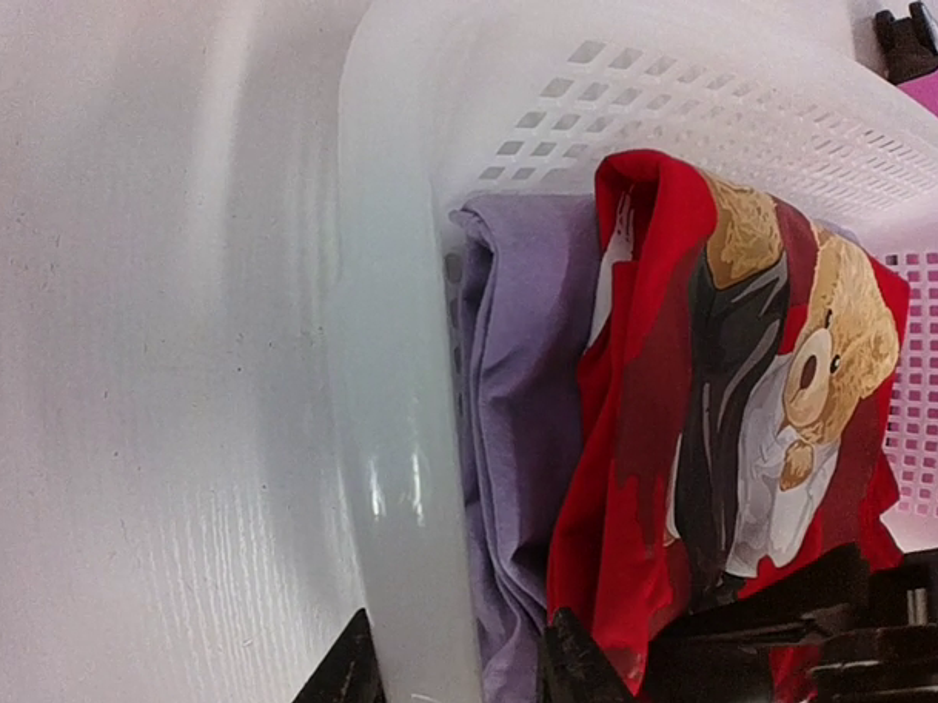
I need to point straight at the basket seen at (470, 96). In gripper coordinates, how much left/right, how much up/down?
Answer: Right by 0.1 centimeters, up by 9.4 centimeters.
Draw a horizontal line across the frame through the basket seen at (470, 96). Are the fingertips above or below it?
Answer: Below.
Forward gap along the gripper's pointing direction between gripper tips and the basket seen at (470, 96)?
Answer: About 5.4 centimeters.
